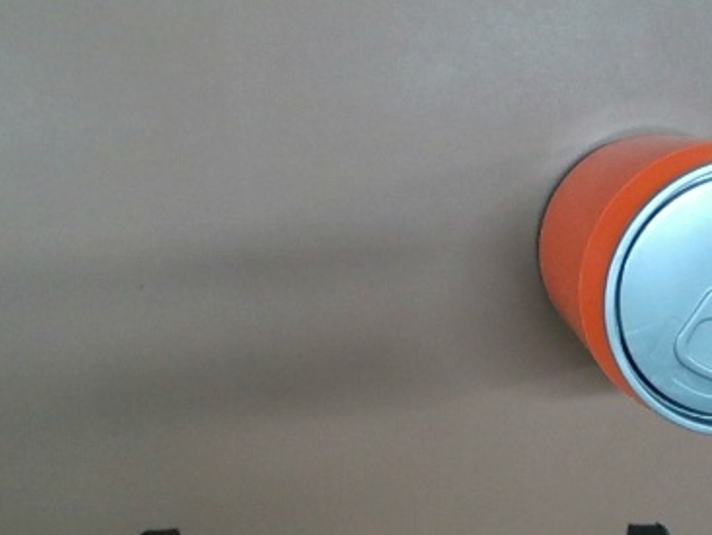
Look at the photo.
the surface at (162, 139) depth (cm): 62.7
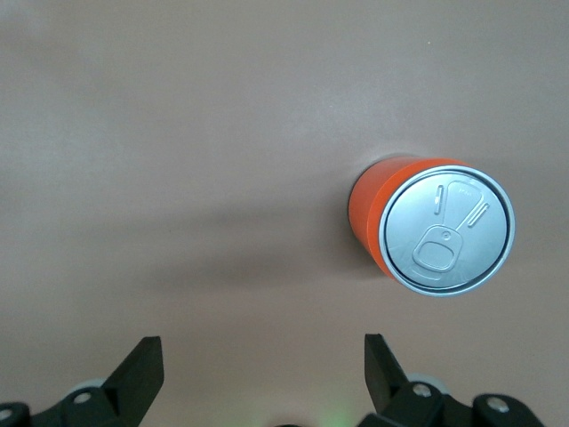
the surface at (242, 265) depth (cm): 64.9
